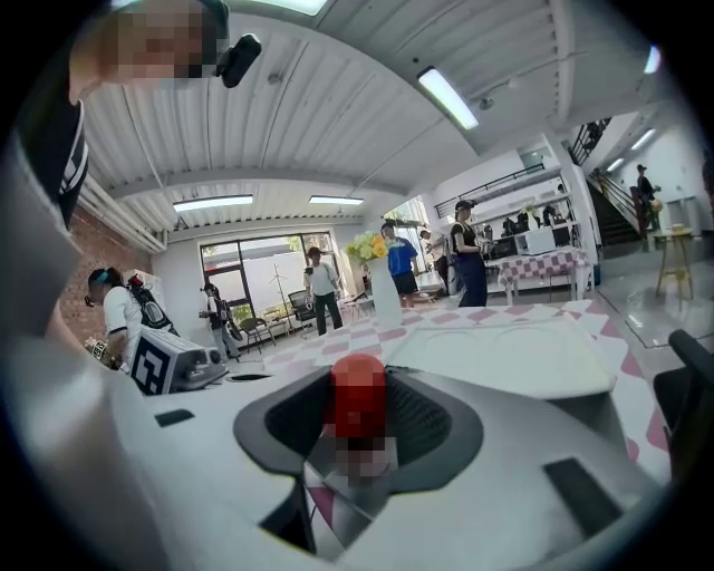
how far apart the point at column 416, row 155 and the red cap @ column 359, row 409 3.67 meters
how far apart the point at column 292, row 209 and the point at column 420, row 347 4.33 meters
how far apart the point at column 385, row 141 and the point at column 466, row 141 1.44 meters
how far apart the point at column 296, row 271 and the point at column 356, row 282 1.72 meters
